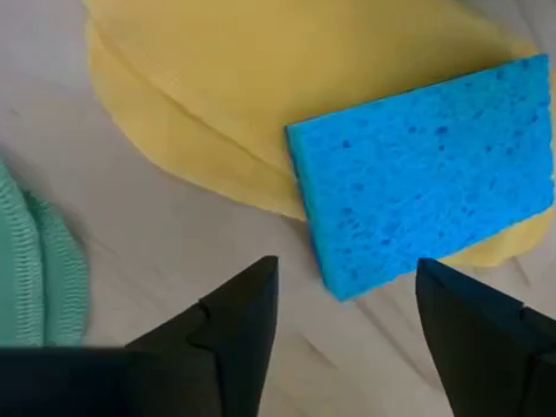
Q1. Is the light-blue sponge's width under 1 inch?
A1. Nope

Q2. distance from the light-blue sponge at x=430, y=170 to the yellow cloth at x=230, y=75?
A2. The real-world distance between the light-blue sponge and the yellow cloth is approximately 3 inches.

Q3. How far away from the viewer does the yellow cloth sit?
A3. The depth of the yellow cloth is 5 inches.

